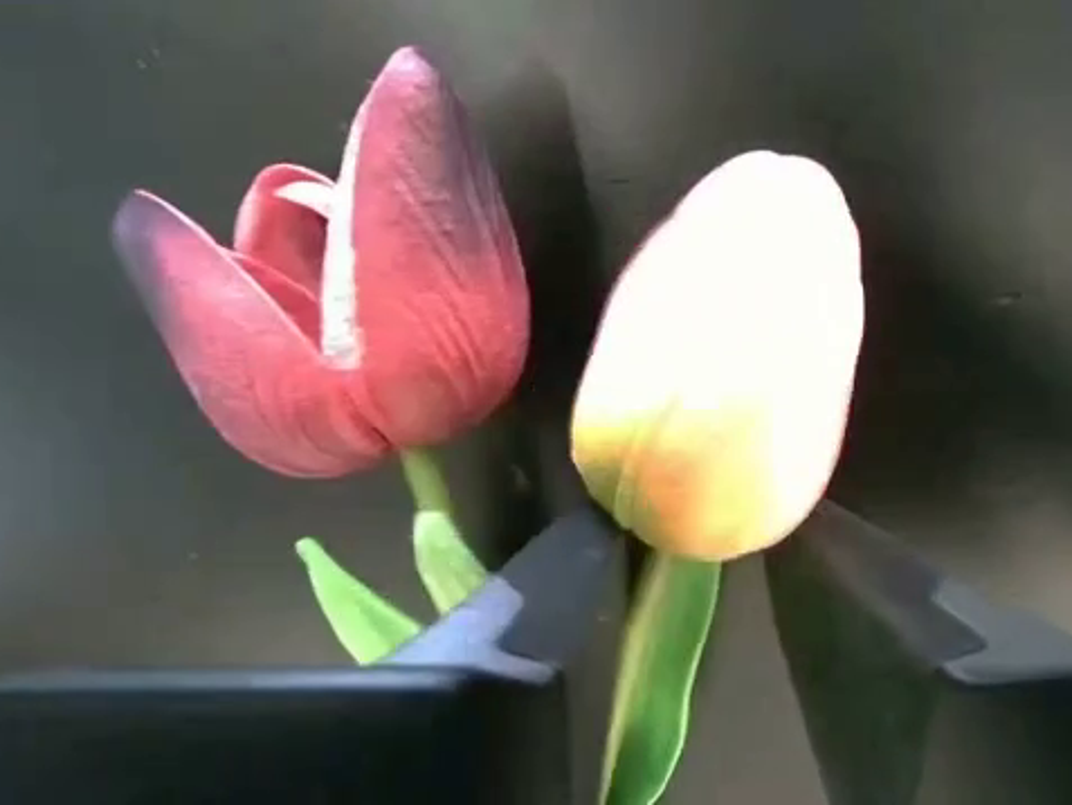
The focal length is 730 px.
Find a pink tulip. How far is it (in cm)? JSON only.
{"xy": [344, 324], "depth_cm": 8.3}
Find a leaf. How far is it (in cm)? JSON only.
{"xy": [670, 621], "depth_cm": 9.8}
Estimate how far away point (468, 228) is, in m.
0.084
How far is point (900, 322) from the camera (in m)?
0.093
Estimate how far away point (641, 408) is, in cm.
7.7
